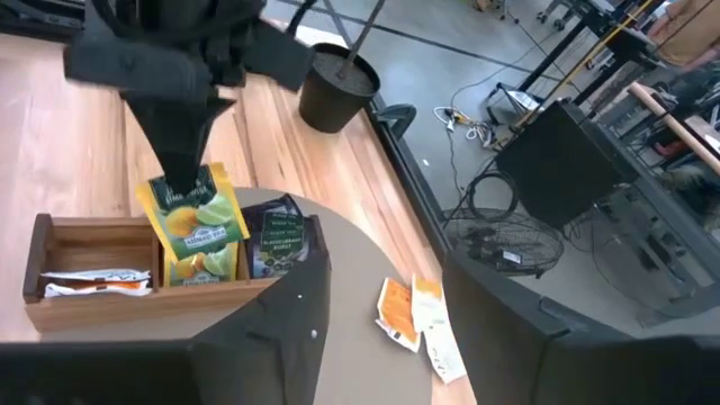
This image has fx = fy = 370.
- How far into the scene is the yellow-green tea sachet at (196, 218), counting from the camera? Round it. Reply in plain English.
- I'd say 0.29 m.
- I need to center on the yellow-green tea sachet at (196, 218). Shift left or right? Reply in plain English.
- Should be left.
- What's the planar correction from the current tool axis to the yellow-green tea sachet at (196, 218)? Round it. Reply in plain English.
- Move 0.14 m to the left and 0.06 m down.
